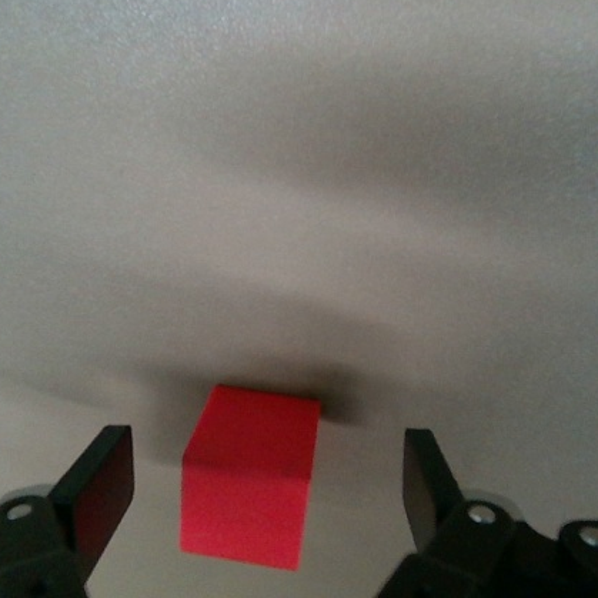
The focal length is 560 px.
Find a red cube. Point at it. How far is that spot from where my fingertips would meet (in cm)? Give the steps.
Where the fingertips would meet: pixel (267, 470), depth ≈ 16.4 cm
Red cube: pixel (250, 475), depth ≈ 13.7 cm
Forward = object depth - fingertip depth = 13.7 - 16.4 = -2.7 cm
Right of the fingertips ≈ -0.3 cm
Down from the fingertips ≈ -0.9 cm
Distance = √(forward² + right² + down²) = √((-2.7)² + (-0.3)² + (-0.9)²) = 2.9 cm
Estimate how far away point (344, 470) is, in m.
0.168
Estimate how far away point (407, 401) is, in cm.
15.6
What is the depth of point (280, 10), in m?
0.124
